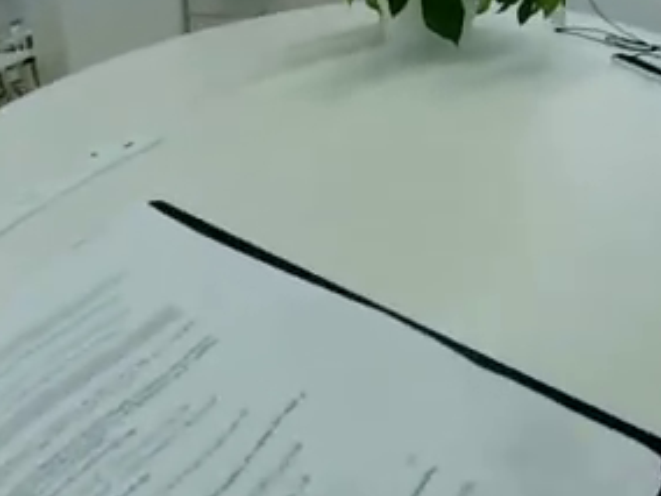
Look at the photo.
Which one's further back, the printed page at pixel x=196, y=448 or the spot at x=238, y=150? The spot at x=238, y=150
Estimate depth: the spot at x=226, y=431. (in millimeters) Approximately 152 millimeters
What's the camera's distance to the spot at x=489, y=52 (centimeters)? Approximately 66.5 centimeters
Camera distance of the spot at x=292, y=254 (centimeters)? Approximately 24.8 centimeters
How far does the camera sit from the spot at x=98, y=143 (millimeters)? Approximately 441 millimeters
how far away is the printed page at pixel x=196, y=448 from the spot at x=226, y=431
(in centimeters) Approximately 1.2 centimeters
